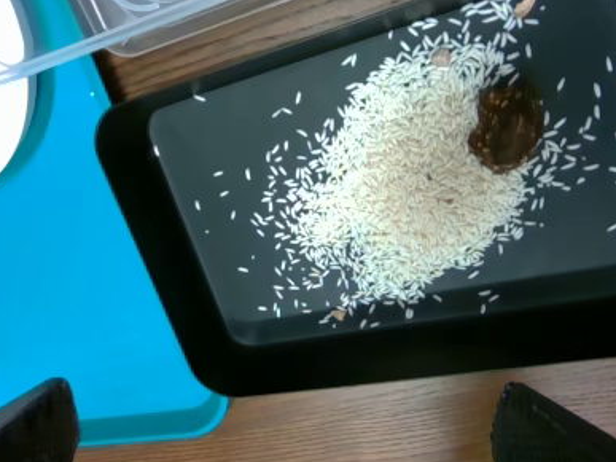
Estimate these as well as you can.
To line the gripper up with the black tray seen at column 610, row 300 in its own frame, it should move 177 mm to the right and 84 mm down.
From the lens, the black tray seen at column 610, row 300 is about 278 mm away.
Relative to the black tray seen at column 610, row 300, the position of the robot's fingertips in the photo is lower.
